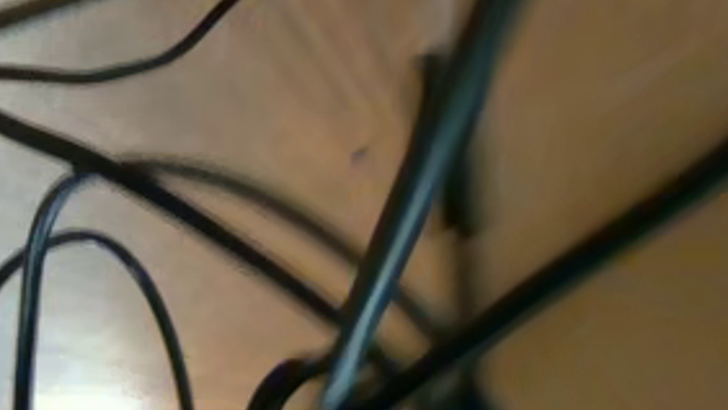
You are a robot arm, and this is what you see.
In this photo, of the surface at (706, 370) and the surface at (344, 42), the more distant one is the surface at (706, 370).
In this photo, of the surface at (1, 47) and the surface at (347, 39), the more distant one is the surface at (347, 39).
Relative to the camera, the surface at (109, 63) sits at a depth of 23 cm.
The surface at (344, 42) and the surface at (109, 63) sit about 9 cm from each other.
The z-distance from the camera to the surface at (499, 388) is 92 cm.
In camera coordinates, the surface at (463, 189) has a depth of 48 cm.
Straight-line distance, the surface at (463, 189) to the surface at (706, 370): 51 cm.
